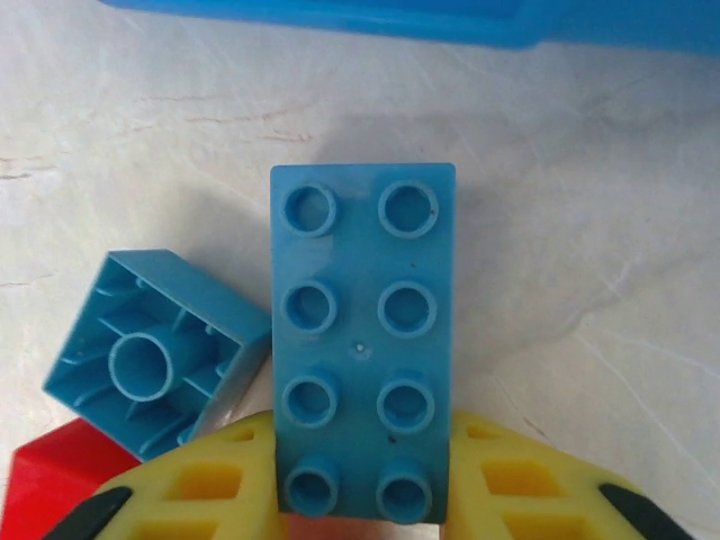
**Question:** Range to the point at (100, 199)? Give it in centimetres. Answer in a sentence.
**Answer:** The z-distance from the camera to the point at (100, 199) is 10.6 centimetres.

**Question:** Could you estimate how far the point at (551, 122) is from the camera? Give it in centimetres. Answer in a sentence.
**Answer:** In this image, the depth of the point at (551, 122) is roughly 8.7 centimetres.

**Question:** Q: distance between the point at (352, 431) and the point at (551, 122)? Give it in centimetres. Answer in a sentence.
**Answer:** The vector from the point at (352, 431) to the point at (551, 122) has a length of 7.1 centimetres.

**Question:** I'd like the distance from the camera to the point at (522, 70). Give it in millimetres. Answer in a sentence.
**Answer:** The camera is separated from the point at (522, 70) by 88 millimetres.

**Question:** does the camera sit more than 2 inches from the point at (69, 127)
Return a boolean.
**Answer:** true

